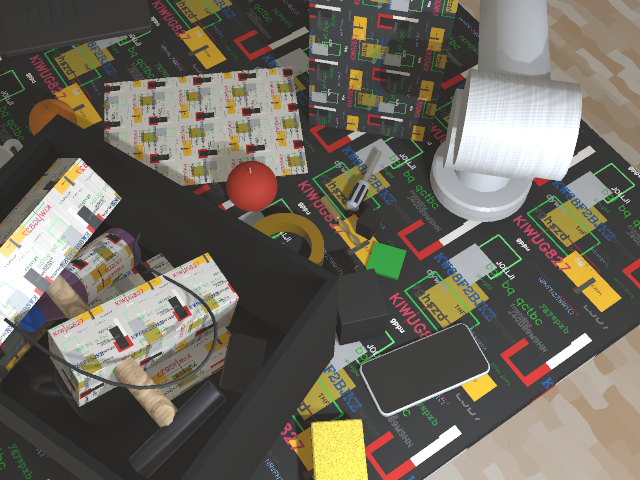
[request] Which object, the screwdriver @ <361, 187> or the box @ <141, 326>, has more distance to the camera?
[reply] the screwdriver
[request] Would you say the surface at <149, 149> sits under 2 metres away from the camera?
[reply] yes
[request] Need depth of the tile @ <386, 260> from the camera.
[reply] approximately 1.125 metres
[request] In this picture, how far from the camera is the surface at <293, 316>?
[reply] approximately 1.007 metres
[request] Checking: how far is the surface at <173, 427> from my camera right now?
[reply] approximately 0.816 metres
[request] What distance separates the surface at <414, 404> from the camera?
[reply] approximately 1.022 metres
[request] What's the camera depth reading for the surface at <459, 196>?
[reply] approximately 1.145 metres
